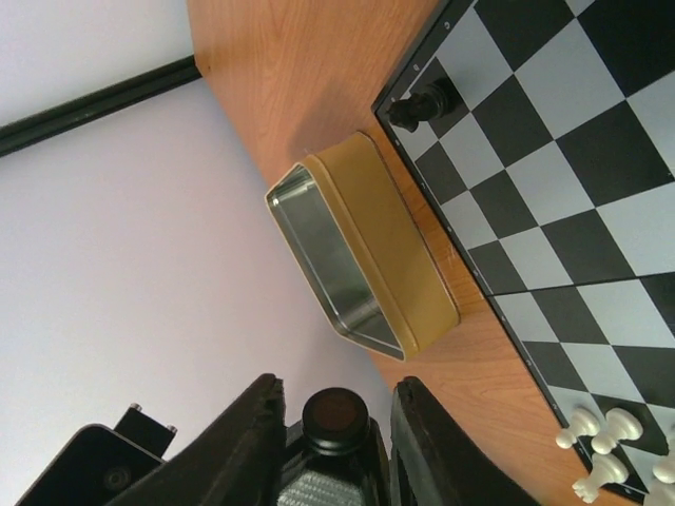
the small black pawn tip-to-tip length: 3.1cm.
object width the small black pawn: 1.4cm.
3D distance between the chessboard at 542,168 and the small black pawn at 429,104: 6.1cm.
